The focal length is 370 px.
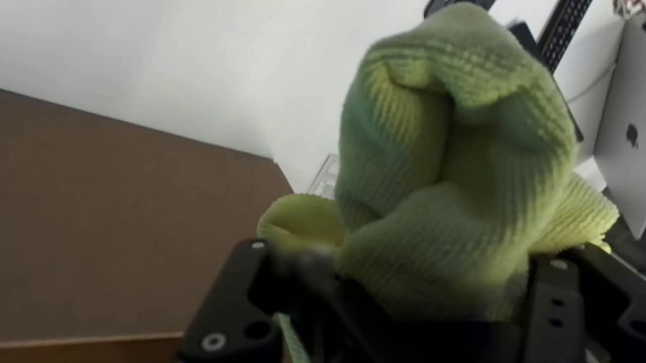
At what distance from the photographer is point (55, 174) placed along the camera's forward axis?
27.9 centimetres

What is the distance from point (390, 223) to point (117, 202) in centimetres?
26.0

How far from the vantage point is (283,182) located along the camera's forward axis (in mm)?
456

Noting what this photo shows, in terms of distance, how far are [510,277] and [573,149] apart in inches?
1.45

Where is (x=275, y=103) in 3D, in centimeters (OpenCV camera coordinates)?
(-5.9, -9.7, 44.7)

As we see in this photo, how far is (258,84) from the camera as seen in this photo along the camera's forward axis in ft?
1.394

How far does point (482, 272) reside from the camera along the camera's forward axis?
8.6 centimetres

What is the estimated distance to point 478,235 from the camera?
0.085 meters

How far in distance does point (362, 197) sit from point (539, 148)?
0.045m

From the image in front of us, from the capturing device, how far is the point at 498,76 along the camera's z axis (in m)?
0.080

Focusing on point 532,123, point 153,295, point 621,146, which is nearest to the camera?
point 532,123

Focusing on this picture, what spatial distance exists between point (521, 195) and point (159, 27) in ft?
1.215

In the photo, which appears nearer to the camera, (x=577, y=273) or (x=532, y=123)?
(x=532, y=123)

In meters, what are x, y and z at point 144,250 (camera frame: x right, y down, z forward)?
(-0.126, 0.047, 0.258)

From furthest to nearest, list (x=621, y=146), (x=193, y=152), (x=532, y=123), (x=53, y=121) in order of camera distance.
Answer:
(x=621, y=146), (x=193, y=152), (x=53, y=121), (x=532, y=123)

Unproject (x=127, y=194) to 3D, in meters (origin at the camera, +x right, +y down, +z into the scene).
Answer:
(-0.159, 0.009, 0.299)

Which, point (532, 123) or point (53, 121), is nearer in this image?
point (532, 123)

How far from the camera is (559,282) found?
0.336ft

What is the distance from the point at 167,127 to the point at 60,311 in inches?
10.03

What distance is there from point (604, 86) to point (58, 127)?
0.832m

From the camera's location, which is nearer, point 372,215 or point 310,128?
point 372,215

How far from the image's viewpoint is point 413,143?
0.094m

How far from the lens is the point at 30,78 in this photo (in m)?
0.339
